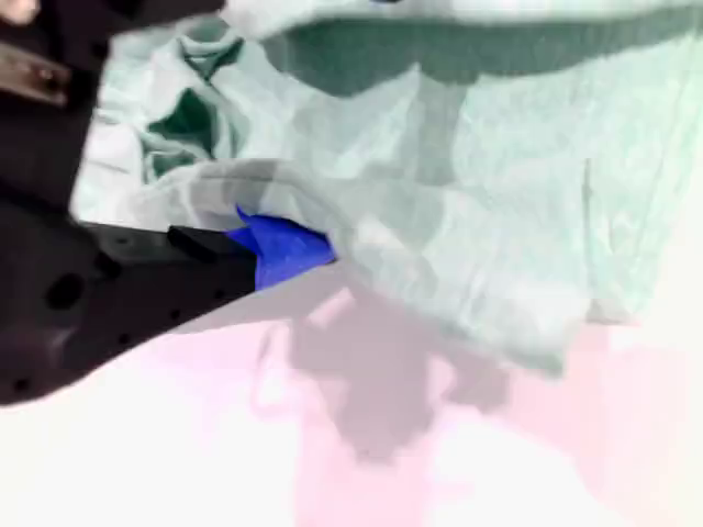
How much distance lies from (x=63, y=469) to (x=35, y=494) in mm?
38

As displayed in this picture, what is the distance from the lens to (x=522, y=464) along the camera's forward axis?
11.8 cm

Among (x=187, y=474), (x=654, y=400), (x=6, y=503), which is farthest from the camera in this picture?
(x=6, y=503)

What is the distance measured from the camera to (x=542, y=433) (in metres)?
0.116

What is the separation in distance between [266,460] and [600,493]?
0.354ft

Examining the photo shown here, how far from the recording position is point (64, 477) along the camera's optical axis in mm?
250

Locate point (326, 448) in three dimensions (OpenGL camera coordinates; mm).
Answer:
(-16, -68, -152)

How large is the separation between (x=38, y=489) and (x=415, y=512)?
9.62 inches

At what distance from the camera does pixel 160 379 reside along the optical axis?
20.4 centimetres

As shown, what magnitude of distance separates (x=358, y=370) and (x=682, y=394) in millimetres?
82

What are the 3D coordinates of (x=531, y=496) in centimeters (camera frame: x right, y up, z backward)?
(3.7, -6.4, -11.6)

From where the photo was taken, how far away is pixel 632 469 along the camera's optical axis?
107mm

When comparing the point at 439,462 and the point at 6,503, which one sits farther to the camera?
the point at 6,503

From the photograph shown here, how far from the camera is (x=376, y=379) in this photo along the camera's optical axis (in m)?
0.140

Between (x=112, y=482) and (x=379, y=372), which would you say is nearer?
(x=379, y=372)

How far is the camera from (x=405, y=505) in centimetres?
13.5

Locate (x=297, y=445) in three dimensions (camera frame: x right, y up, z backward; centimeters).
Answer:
(-2.6, -7.0, -15.9)

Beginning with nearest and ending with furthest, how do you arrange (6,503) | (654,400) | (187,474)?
(654,400), (187,474), (6,503)

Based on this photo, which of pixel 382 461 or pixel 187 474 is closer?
pixel 382 461

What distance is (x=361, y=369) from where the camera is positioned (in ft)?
0.470

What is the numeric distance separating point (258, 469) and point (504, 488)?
92mm

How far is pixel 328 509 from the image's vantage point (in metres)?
0.152

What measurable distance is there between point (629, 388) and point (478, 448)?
41 millimetres
